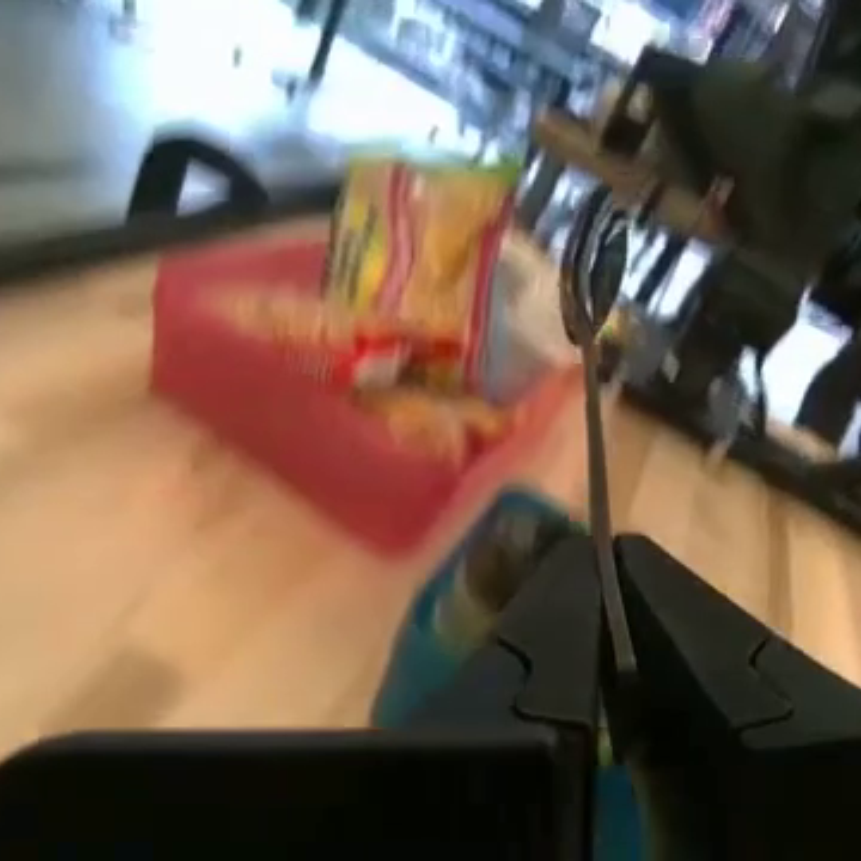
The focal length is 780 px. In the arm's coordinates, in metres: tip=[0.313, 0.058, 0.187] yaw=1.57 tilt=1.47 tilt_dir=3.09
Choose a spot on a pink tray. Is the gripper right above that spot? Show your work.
Pink tray: at (383, 489)
Spot straight below the gripper: below the image
Offset right in the image ≈ -0.025 m
Offset up in the image ≈ 0.224 m
Image right, in the arm's axes = (cos(yaw), sin(yaw)) = (cos(1.57), sin(1.57)) = (0.001, 1.000)
Image up, in the arm's axes = (-sin(yaw), cos(yaw)) = (-1.000, 0.001)
Move = offset right × image right + offset up × image up = -0.025 × (0.001, 1.000) + 0.224 × (-1.000, 0.001) = (-0.224, -0.025) m
Goal = tip + move = (0.313, 0.058) + (-0.224, -0.025) = (0.089, 0.033) m
Distance to move = √((-0.224)² + (-0.025)²) = 0.225 m
Lined up (within 0.02 m)? 0.225 ≥ 0.02, so no
